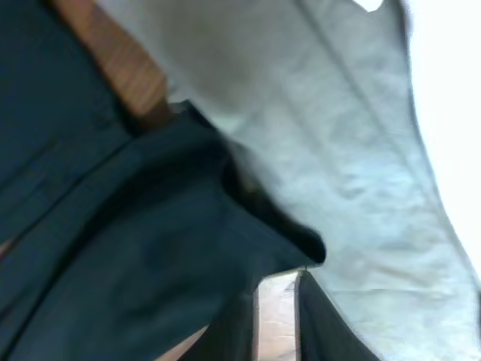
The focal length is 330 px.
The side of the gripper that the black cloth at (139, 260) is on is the left.
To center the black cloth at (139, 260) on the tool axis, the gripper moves 8 cm to the left and 5 cm down.
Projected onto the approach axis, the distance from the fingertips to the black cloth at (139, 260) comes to 8 cm.
